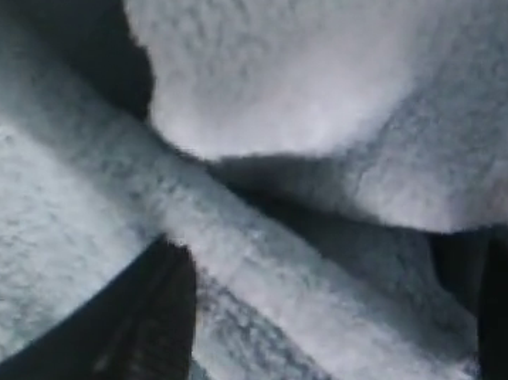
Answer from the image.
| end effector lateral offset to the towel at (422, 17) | Right 1.1 centimeters. |
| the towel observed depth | 10.0 centimeters. |
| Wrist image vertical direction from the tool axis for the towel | Up. |
